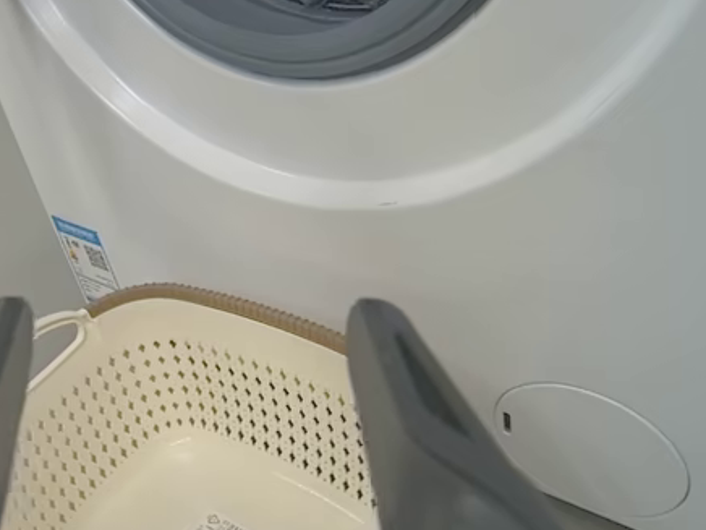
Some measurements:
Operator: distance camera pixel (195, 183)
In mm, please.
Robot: Estimated at 531 mm.
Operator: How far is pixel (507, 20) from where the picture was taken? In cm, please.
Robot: Around 36.9 cm.
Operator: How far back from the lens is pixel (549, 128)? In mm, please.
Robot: The camera is 380 mm from pixel (549, 128).
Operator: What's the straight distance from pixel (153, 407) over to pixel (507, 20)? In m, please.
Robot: Approximately 0.395 m.
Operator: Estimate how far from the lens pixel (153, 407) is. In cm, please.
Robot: 60.8 cm or so.
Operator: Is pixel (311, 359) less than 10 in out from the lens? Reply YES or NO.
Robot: NO
